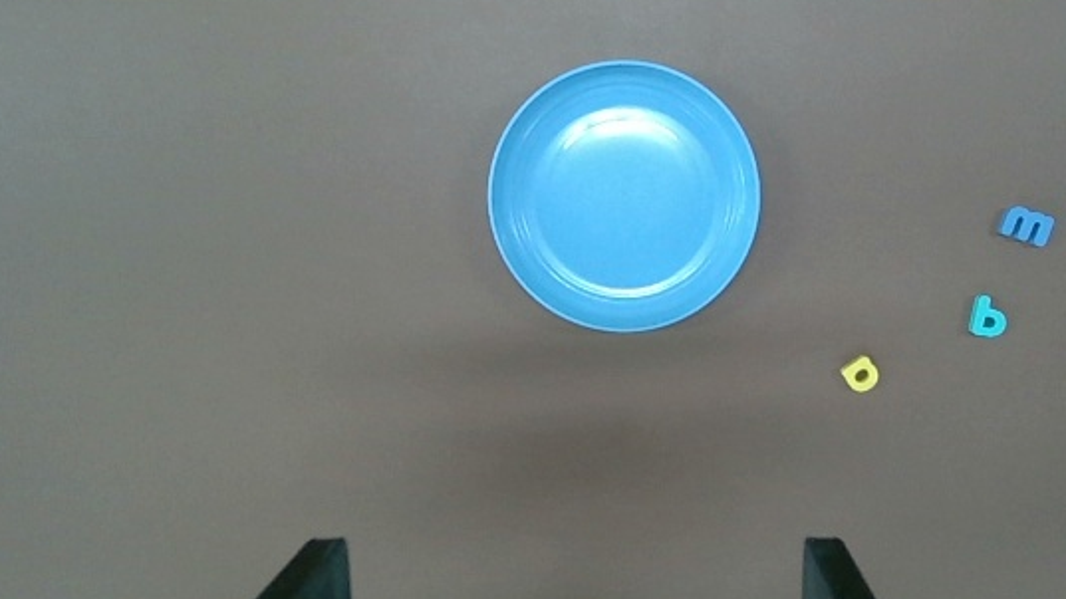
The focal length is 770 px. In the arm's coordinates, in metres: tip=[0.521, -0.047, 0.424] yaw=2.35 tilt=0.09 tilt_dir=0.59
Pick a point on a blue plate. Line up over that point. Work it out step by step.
Blue plate: pixel (624, 177)
Spot straight below the gripper: (622, 250)
Gap right in the image ≈ 0.002 m
Gap up in the image ≈ 0.054 m
Image right, in the arm's axes = (cos(yaw), sin(yaw)) = (cos(2.35), sin(2.35)) = (-0.703, 0.711)
Image up, in the arm's axes = (-sin(yaw), cos(yaw)) = (-0.711, -0.703)
Move = gap right · image right + gap up · image up = 0.002 · (-0.703, 0.711) + 0.054 · (-0.711, -0.703) = (-0.040, -0.037) m
New position = tip + move = (0.521, -0.047) + (-0.040, -0.037) = (0.481, -0.084) m
Distance to move = √((-0.040)² + (-0.037)²) = 0.054 m
Lined up to begin with (within 0.02 m)? 0.054 ≥ 0.02, so no
